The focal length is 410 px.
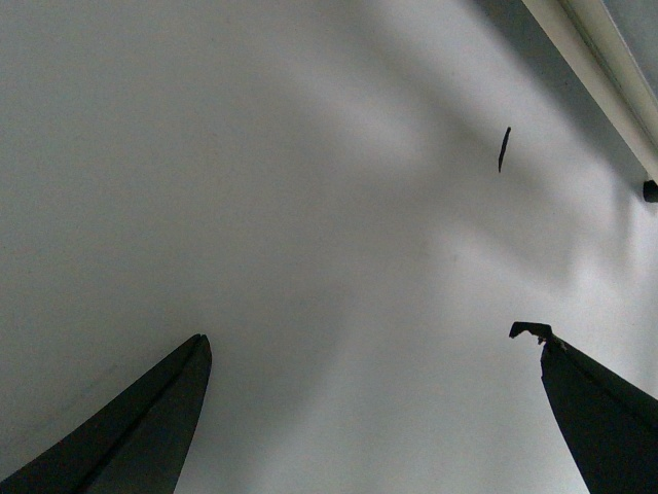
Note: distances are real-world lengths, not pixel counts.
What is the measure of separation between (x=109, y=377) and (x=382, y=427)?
91 millimetres

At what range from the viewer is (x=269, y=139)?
115 mm

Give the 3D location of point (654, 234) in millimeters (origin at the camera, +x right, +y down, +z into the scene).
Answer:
(281, -16, 350)

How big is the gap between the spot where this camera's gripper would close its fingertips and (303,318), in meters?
0.026

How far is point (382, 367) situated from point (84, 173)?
10.6 cm

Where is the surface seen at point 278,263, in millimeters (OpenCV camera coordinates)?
(-14, 3, 117)

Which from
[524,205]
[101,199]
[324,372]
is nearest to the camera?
[101,199]

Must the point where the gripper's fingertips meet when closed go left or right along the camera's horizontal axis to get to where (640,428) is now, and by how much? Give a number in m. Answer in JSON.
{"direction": "right", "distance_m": 0.045}

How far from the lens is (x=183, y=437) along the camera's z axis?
0.086 meters

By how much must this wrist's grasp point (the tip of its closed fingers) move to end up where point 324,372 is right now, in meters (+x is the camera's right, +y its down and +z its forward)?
(-0.010, 0.015, 0.024)

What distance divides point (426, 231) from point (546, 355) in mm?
69

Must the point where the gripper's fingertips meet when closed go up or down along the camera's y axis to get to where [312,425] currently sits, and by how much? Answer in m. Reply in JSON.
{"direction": "down", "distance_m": 0.030}

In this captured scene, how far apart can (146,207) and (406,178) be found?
9.0 centimetres

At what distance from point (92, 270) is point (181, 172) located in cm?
3.1

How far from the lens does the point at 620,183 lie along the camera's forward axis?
0.297m

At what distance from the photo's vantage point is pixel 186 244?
102 mm

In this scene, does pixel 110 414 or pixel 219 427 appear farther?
pixel 219 427

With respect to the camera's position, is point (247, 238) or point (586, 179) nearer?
point (247, 238)

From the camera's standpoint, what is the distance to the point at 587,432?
8.3 cm

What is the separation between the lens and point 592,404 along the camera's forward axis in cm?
8.1

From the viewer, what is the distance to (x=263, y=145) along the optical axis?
0.375 ft

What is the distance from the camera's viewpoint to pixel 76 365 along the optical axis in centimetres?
8.9

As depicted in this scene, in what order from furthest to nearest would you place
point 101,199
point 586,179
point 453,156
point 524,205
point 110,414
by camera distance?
point 586,179 → point 524,205 → point 453,156 → point 101,199 → point 110,414

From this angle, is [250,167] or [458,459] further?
[458,459]

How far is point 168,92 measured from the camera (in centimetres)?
10.0

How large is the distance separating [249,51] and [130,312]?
7.5cm

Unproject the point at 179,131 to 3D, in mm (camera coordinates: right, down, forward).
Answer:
(-37, -30, 101)
